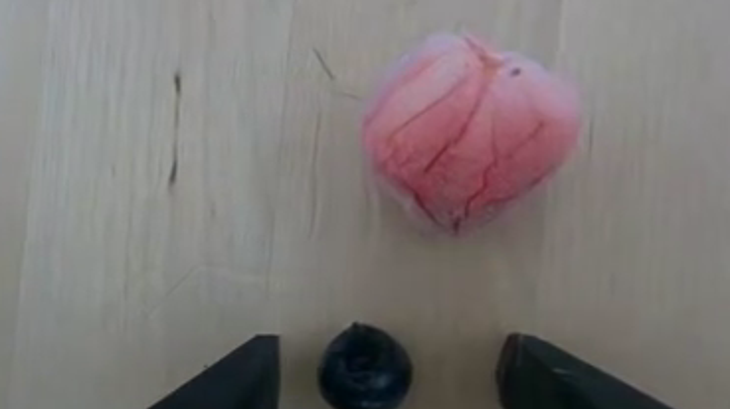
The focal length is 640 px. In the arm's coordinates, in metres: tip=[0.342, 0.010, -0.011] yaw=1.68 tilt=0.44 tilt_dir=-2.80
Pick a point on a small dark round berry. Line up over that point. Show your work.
Small dark round berry: at (365, 368)
Going straight down, the gripper lands at: (399, 367)
Error right in the picture ≈ -0.006 m
Error up in the picture ≈ 0.001 m
Picture right, in the arm's axes = (cos(yaw), sin(yaw)) = (cos(1.68), sin(1.68)) = (-0.109, 0.994)
Picture up, in the arm's axes = (-sin(yaw), cos(yaw)) = (-0.994, -0.109)
Move = error right × picture right + error up × picture up = -0.006 × (-0.109, 0.994) + 0.001 × (-0.994, -0.109) = (0.000, -0.006) m
New position = tip + move = (0.342, 0.010) + (0.000, -0.006) = (0.342, 0.004) m
Length of the move = √(0.000² + (-0.006)²) = 0.006 m
Lined up before the move (within 0.02 m)? 0.006 < 0.02, so yes
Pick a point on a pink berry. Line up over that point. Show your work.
Pink berry: at (471, 129)
Going straight down, the gripper lands at: (399, 367)
Error right in the picture ≈ 0.011 m
Error up in the picture ≈ 0.035 m
Picture right, in the arm's axes = (cos(yaw), sin(yaw)) = (cos(1.68), sin(1.68)) = (-0.109, 0.994)
Picture up, in the arm's axes = (-sin(yaw), cos(yaw)) = (-0.994, -0.109)
Move = error right × picture right + error up × picture up = 0.011 × (-0.109, 0.994) + 0.035 × (-0.994, -0.109) = (-0.036, 0.007) m
New position = tip + move = (0.342, 0.010) + (-0.036, 0.007) = (0.306, 0.017) m
Length of the move = √((-0.036)² + 0.007²) = 0.037 m
Lined up before the move (within 0.02 m)? 0.037 ≥ 0.02, so no
